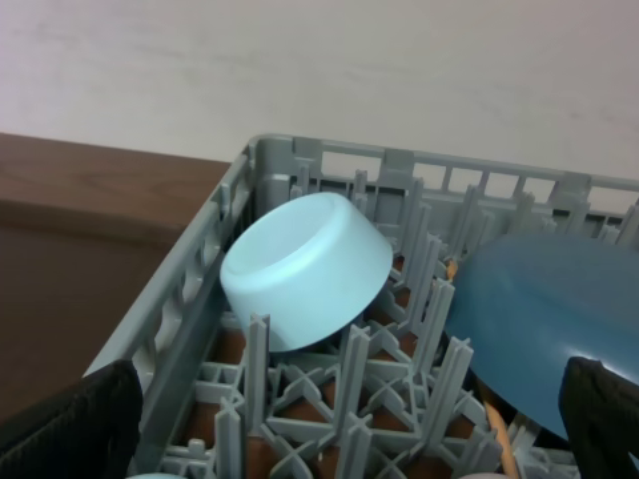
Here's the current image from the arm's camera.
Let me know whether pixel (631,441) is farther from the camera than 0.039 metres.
Yep
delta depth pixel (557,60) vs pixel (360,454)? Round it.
About 0.33 metres
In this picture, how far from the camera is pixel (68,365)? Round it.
About 0.29 metres
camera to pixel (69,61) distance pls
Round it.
About 0.58 metres
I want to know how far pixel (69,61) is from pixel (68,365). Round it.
About 0.45 metres
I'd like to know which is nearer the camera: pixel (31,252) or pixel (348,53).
Pixel (31,252)
